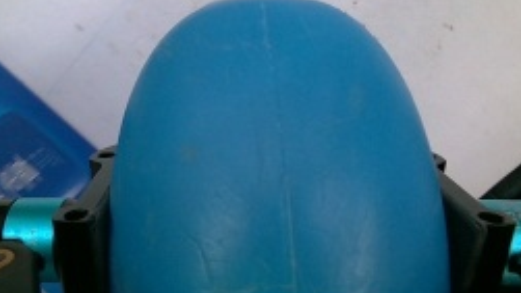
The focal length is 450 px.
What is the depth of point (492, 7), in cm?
30.9
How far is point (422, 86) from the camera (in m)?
0.327
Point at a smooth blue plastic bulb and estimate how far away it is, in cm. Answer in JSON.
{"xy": [279, 215], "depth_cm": 7.0}
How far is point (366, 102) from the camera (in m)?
0.079
